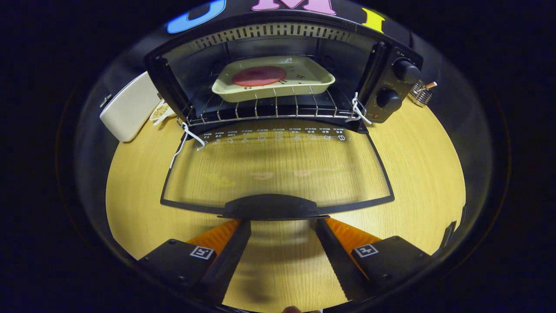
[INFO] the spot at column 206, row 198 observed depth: 16 centimetres
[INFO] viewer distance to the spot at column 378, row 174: 17 centimetres
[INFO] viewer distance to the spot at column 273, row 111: 16 centimetres
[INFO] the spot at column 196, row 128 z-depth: 18 centimetres
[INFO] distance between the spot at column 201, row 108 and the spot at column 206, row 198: 15 centimetres
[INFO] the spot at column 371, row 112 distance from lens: 16 centimetres
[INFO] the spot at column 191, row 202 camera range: 15 centimetres
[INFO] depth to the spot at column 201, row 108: 18 centimetres
